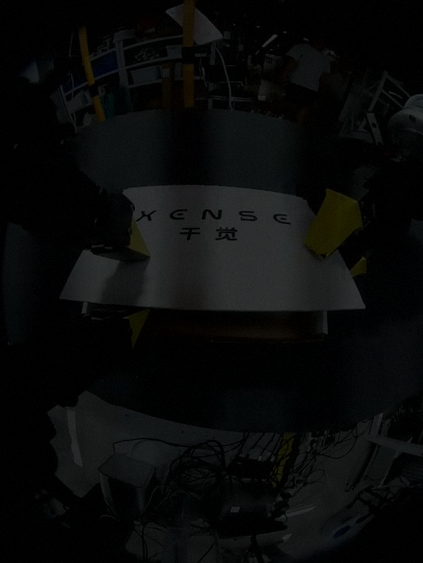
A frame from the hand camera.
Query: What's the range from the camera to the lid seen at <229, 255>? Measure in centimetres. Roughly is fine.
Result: 11
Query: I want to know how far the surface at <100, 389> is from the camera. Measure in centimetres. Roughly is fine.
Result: 13
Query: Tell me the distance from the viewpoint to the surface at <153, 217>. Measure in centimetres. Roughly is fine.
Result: 13
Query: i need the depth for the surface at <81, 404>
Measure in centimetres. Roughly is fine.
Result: 68
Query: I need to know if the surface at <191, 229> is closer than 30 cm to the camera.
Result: Yes
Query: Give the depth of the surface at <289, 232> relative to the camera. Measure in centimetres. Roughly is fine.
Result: 13
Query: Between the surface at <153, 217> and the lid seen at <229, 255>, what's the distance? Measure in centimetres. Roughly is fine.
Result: 7
